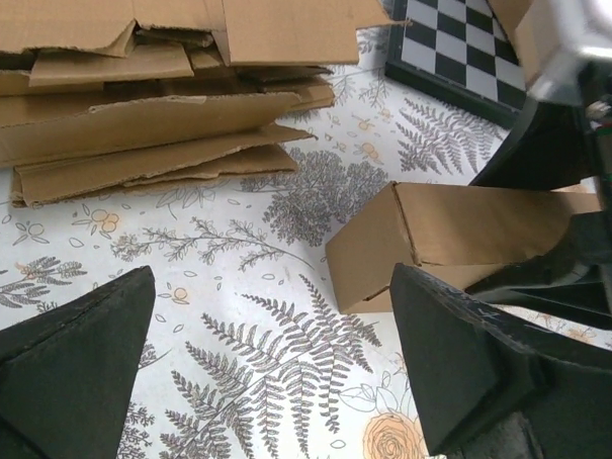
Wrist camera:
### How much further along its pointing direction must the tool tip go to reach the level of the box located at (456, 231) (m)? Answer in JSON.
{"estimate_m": 0.063}

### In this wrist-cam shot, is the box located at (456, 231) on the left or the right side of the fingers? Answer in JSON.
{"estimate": "right"}

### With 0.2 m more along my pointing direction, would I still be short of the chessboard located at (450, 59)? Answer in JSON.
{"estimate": true}

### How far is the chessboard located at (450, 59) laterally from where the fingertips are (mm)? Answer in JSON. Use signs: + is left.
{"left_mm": -175}

